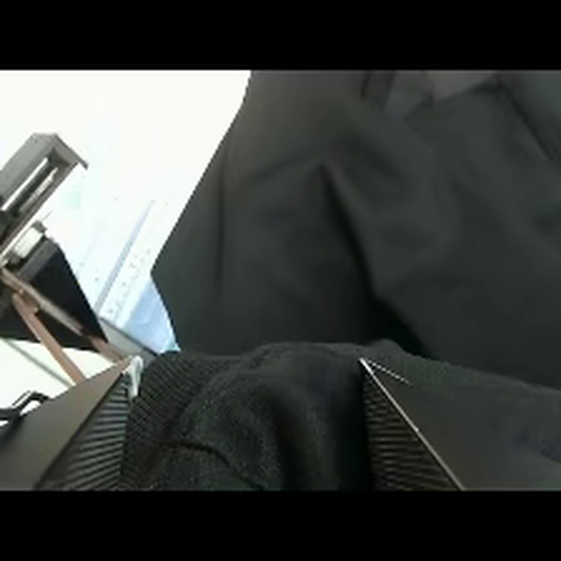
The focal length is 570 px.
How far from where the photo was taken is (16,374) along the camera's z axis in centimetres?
52.2
